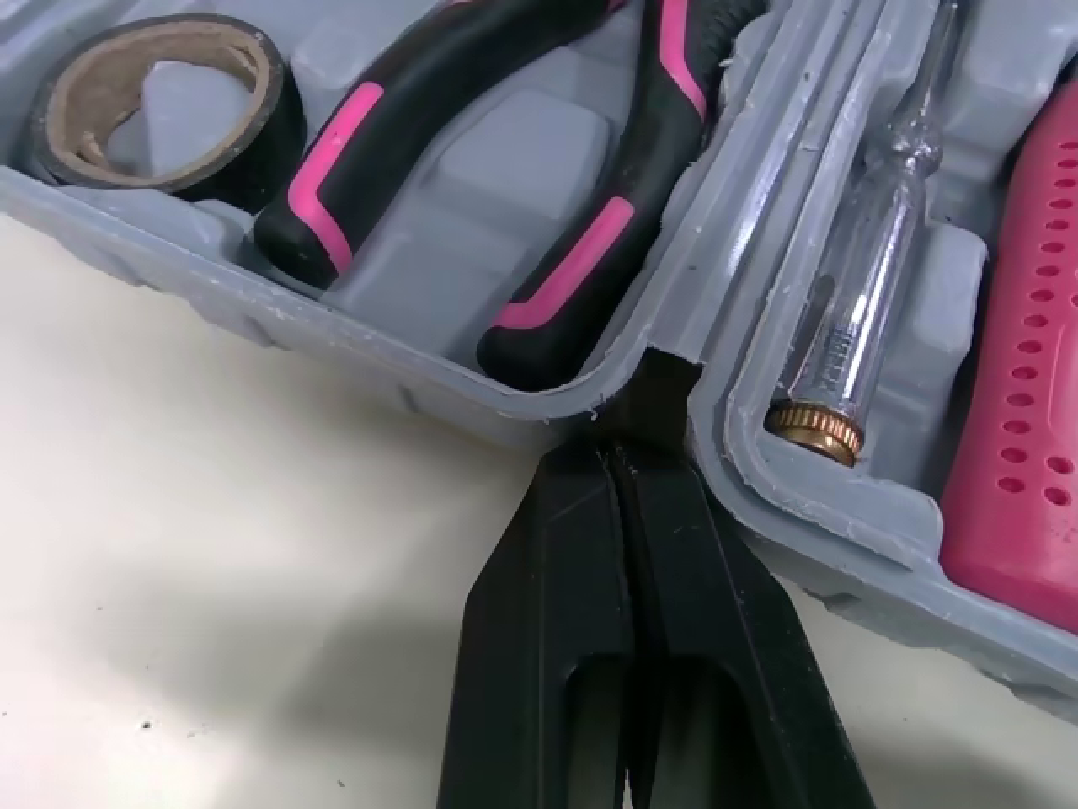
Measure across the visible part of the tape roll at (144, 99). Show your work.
Actual size: about 4.3 cm
Edge pixels: (42, 85), (305, 123)
Apparent size = sqrt((305 - 42)^2 + (123 - 85)^2) = 266 px
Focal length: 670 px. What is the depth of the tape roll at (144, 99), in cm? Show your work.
Depth = focal length * actual size / apparent size = 670 * 4.3 / 266 = 10.8 cm
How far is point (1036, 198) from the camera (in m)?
0.106
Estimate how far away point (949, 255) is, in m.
0.106
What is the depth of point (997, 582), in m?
0.078
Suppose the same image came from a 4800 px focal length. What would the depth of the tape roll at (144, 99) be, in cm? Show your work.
Depth = focal length * actual size / apparent size = 4800 * 4.3 / 266 = 77.6 cm
